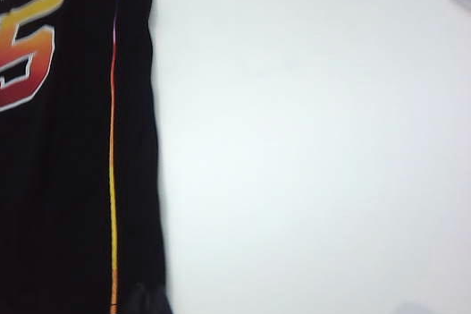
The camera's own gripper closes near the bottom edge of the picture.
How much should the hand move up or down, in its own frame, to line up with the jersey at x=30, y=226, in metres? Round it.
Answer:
You'd move 0.12 m down.
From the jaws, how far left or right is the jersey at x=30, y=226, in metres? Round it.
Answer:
Best guess: 0.11 m left.
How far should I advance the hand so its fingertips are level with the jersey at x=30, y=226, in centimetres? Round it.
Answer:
Something like 16 cm.
